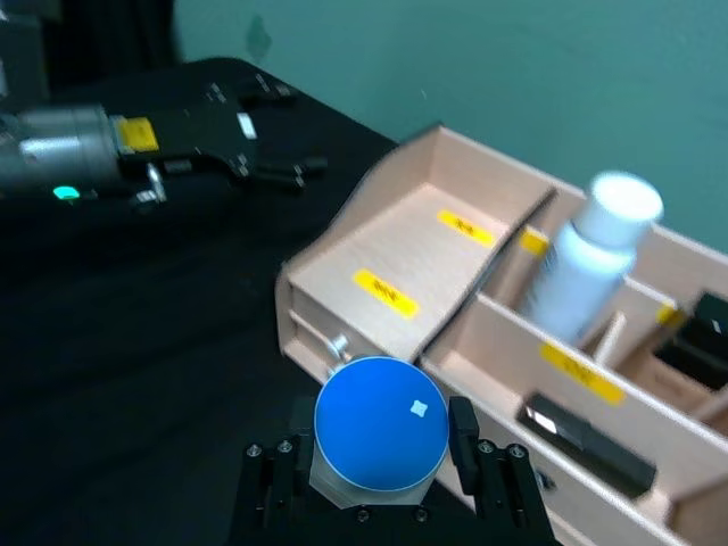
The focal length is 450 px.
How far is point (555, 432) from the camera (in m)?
0.27
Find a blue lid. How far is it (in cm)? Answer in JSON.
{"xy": [380, 420], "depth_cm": 15.4}
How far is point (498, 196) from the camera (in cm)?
36.5
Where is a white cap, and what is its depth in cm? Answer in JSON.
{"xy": [622, 207], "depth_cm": 21.8}
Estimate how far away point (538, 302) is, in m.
0.27
